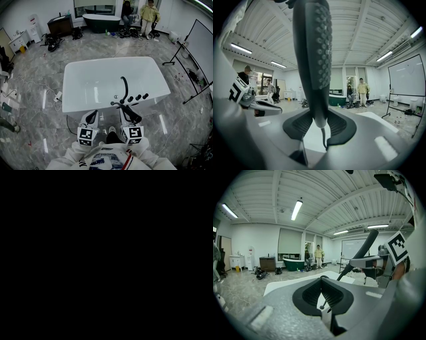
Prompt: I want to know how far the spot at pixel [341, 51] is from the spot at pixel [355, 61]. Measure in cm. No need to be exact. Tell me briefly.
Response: ~147 centimeters

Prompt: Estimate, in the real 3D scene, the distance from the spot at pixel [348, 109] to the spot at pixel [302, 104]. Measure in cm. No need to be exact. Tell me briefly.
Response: Straight line: 252 centimeters.

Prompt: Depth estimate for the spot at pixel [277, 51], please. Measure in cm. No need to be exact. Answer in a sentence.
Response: I'd estimate 167 centimeters.

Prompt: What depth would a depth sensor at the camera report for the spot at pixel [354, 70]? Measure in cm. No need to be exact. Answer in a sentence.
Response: The camera is 305 centimeters from the spot at pixel [354, 70].

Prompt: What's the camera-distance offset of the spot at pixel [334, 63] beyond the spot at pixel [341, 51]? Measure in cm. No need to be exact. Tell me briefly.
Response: Looks like 104 centimeters.

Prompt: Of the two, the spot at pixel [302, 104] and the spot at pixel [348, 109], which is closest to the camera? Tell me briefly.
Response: Looks like the spot at pixel [348, 109].

